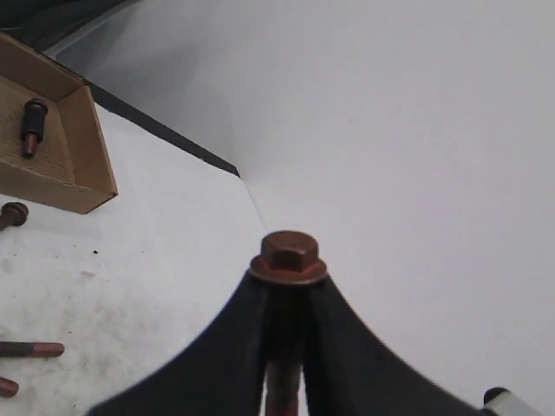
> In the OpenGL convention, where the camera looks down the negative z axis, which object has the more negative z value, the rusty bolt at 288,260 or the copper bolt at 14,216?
the copper bolt
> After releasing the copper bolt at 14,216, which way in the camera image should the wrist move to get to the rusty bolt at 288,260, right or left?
right
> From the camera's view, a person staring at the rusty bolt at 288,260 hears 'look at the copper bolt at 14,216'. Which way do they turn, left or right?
left
